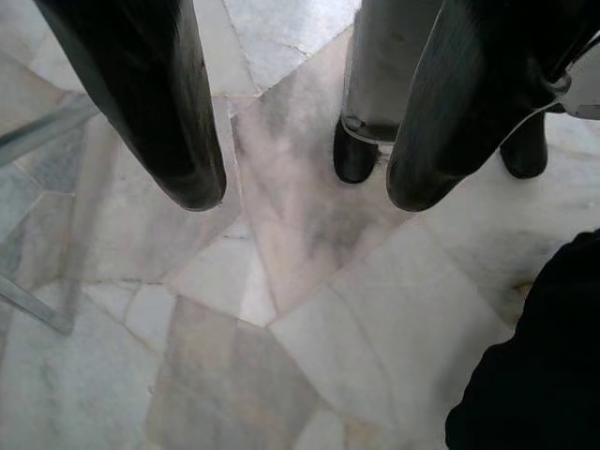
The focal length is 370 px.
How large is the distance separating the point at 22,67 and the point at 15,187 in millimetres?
202

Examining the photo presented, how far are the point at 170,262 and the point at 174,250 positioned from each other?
2.2 cm

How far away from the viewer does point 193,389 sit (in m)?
0.622

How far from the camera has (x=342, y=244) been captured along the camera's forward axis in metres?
0.611

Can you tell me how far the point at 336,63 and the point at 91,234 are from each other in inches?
19.65

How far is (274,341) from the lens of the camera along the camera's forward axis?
61.5cm

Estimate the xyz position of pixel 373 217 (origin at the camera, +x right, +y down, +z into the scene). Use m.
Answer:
(0.120, -0.022, 0.609)

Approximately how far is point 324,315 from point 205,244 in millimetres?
229

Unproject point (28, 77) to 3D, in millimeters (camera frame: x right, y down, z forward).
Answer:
(-457, -259, 625)

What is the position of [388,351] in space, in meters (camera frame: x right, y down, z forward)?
(0.146, 0.197, 0.609)

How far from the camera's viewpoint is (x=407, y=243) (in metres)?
0.607

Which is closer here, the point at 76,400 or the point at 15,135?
the point at 15,135

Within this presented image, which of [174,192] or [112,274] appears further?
[112,274]

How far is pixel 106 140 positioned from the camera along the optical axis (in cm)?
62.6

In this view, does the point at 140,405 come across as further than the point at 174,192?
Yes

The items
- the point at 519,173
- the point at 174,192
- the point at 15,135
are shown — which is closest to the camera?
the point at 174,192

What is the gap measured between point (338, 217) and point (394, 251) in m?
0.105

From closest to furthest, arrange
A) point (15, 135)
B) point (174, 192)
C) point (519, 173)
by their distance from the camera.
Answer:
point (174, 192) → point (15, 135) → point (519, 173)

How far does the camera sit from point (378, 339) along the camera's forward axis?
610mm

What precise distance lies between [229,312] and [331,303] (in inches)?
6.68

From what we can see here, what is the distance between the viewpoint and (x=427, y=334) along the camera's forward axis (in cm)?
60.7

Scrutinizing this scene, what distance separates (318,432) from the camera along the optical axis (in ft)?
2.010

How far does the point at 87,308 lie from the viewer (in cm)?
62.8
